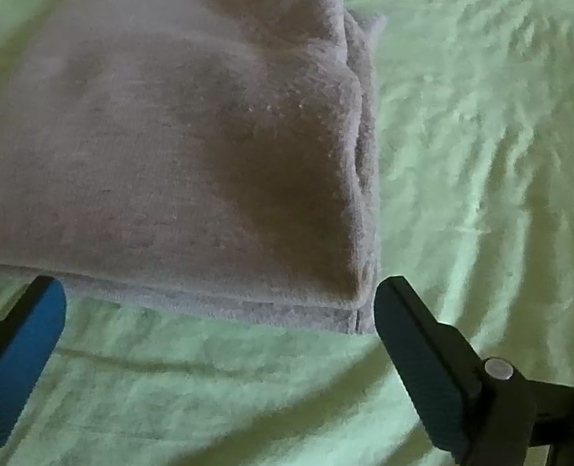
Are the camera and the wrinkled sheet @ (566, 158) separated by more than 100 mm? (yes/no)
Yes.

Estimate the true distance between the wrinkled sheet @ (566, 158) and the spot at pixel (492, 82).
Approximately 76 mm.

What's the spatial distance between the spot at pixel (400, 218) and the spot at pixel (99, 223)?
Approximately 141 mm.

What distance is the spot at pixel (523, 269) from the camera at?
Approximately 190 mm.

